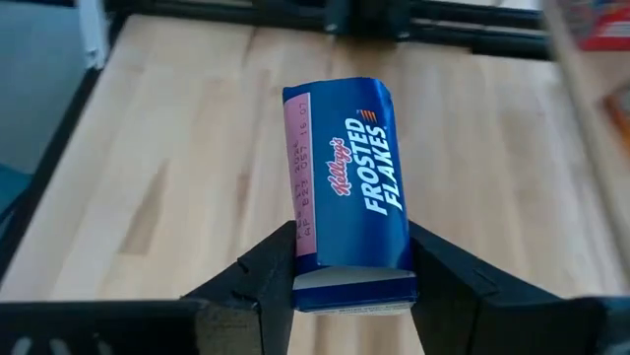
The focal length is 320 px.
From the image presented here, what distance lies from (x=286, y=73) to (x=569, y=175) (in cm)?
39.8

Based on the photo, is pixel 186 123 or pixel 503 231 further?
pixel 186 123

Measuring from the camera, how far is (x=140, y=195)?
14.35 inches

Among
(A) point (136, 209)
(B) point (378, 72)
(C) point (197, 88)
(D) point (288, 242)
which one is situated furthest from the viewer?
(B) point (378, 72)

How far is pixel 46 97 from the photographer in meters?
0.411

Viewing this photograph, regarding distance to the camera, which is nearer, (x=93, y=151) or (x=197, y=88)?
(x=93, y=151)

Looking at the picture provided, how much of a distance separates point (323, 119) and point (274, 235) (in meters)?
0.038

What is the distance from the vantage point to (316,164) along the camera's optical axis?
9.3cm

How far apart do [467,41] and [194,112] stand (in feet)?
1.363

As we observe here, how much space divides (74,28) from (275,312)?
0.581m

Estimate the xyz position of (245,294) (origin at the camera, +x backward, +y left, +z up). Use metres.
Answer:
(-0.060, 0.014, -0.022)

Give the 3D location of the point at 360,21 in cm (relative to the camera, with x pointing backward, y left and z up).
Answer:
(-46.9, -5.8, 23.0)

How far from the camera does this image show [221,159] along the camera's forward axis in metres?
0.390

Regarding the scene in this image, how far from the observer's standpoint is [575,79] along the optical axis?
279 millimetres

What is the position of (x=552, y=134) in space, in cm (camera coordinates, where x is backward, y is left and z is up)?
(-43.4, -31.7, 5.9)

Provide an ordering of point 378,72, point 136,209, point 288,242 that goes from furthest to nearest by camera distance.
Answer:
point 378,72 → point 136,209 → point 288,242

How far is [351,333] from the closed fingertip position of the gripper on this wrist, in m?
0.250

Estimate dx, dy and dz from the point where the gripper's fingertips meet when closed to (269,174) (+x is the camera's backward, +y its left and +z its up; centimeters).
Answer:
(-27.6, 7.3, 2.3)

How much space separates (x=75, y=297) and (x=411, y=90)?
466 millimetres

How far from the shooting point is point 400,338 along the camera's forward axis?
318 mm

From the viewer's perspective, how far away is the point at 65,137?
389mm

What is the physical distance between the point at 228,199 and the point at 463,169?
0.290 m

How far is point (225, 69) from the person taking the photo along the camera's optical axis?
17.63 inches

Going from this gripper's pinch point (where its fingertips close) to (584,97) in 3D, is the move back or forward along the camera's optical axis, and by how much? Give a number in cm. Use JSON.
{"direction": "forward", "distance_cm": 16.1}

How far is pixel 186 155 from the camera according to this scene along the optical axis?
1.275ft

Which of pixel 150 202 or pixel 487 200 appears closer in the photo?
pixel 150 202

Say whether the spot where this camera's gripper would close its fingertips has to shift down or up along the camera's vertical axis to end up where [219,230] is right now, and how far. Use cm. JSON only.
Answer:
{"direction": "down", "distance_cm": 3.9}
